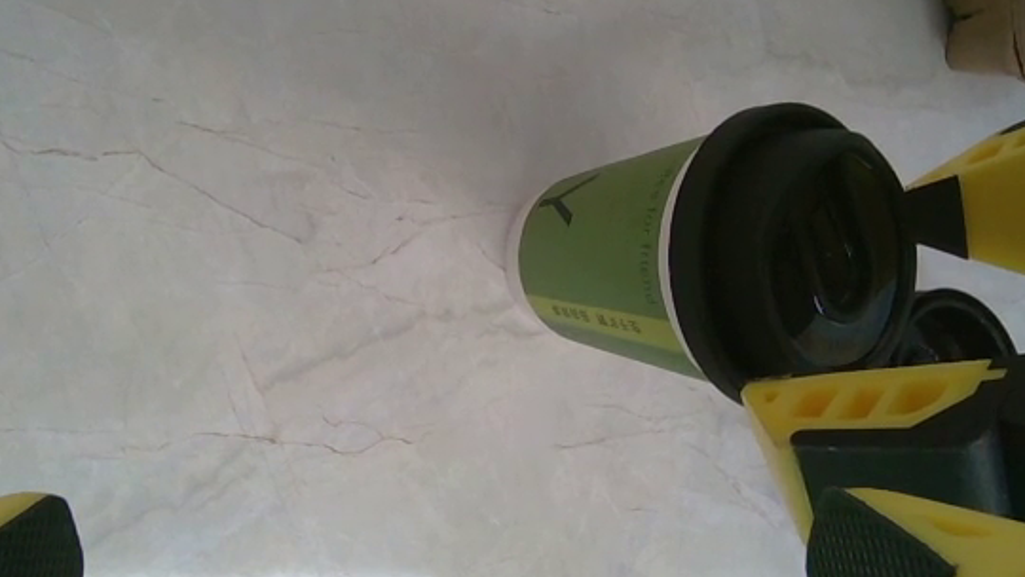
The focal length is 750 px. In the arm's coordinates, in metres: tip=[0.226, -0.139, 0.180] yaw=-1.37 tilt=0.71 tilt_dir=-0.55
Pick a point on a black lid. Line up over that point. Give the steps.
Black lid: at (951, 327)
Spot straight below the gripper: (174, 383)
Error right in the picture ≈ 0.355 m
Error up in the picture ≈ 0.008 m
Picture right, in the arm's axes = (cos(yaw), sin(yaw)) = (cos(-1.37), sin(-1.37)) = (0.199, -0.980)
Picture up, in the arm's axes = (-sin(yaw), cos(yaw)) = (0.980, 0.199)
Move = error right × picture right + error up × picture up = 0.355 × (0.199, -0.980) + 0.008 × (0.980, 0.199) = (0.078, -0.346) m
Goal = tip + move = (0.226, -0.139) + (0.078, -0.346) = (0.304, -0.485) m
Length of the move = √(0.078² + (-0.346)²) = 0.355 m
Already lined up (within 0.02 m)? 0.355 ≥ 0.02, so no
